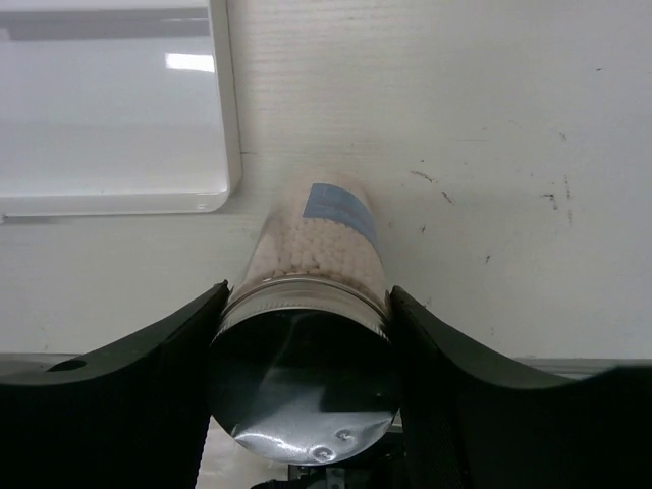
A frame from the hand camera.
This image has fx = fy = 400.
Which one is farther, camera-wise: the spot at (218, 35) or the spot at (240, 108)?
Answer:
the spot at (240, 108)
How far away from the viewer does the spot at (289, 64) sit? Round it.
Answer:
0.23 metres
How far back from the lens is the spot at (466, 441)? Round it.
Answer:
0.07 metres
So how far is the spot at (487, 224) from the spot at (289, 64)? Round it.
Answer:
0.16 metres
